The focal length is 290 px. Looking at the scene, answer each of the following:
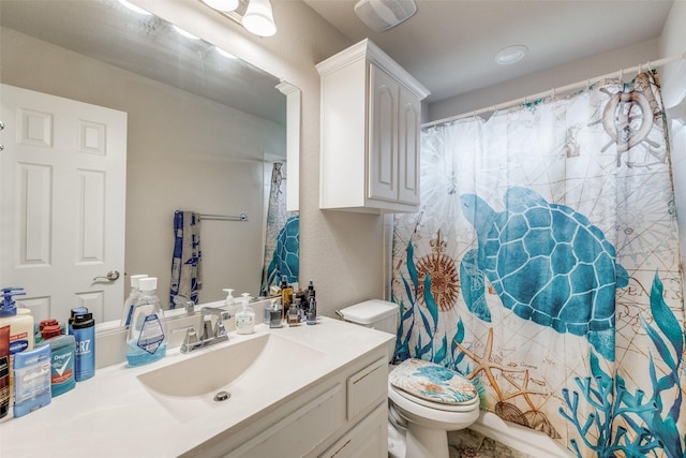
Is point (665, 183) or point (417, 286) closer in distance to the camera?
point (665, 183)

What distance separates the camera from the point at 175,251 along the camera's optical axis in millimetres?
989

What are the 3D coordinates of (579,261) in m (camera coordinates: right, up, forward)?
(1.17, -0.16, 1.41)

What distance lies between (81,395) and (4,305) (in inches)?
10.3

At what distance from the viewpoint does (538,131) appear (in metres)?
1.55

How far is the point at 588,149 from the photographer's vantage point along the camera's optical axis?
1.41 m

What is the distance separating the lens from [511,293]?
1589mm

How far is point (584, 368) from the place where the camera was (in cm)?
139

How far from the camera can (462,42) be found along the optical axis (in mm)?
1691

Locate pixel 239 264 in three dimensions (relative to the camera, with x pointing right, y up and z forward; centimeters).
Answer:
(-43, -15, 118)

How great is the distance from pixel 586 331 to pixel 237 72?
1.99 m

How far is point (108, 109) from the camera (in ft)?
2.75

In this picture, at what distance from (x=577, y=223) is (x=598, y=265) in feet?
0.71

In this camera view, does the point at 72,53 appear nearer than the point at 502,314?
Yes

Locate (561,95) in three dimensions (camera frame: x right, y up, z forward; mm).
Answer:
(1143, 697, 1494)

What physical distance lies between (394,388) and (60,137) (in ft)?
5.16

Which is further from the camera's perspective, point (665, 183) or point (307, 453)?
point (665, 183)

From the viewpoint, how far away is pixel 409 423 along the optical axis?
4.62 feet

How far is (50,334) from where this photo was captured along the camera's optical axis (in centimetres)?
69

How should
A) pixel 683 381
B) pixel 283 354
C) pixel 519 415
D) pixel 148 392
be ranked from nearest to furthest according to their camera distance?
pixel 148 392 → pixel 283 354 → pixel 683 381 → pixel 519 415

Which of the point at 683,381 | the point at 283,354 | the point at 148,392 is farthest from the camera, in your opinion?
the point at 683,381

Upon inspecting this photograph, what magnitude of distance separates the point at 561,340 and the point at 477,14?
5.68ft

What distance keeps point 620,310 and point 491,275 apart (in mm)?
574
